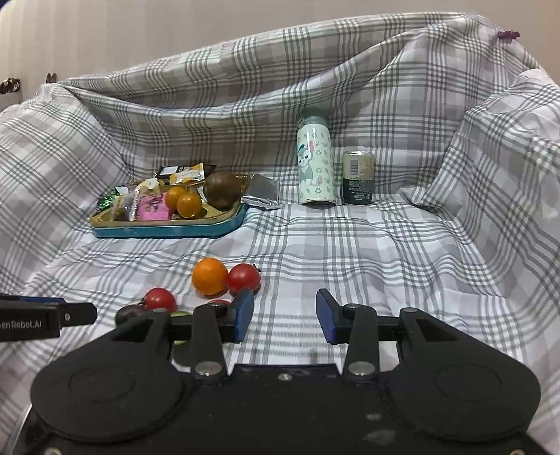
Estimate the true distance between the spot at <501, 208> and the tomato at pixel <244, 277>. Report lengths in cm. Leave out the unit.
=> 32.1
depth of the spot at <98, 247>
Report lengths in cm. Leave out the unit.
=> 36.4
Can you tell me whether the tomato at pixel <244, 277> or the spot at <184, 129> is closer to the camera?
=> tomato at pixel <244, 277>
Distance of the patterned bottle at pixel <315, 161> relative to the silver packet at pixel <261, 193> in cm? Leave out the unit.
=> 10.9
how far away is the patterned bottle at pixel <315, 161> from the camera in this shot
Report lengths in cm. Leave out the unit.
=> 44.3
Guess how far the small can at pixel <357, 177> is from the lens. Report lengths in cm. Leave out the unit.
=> 44.0
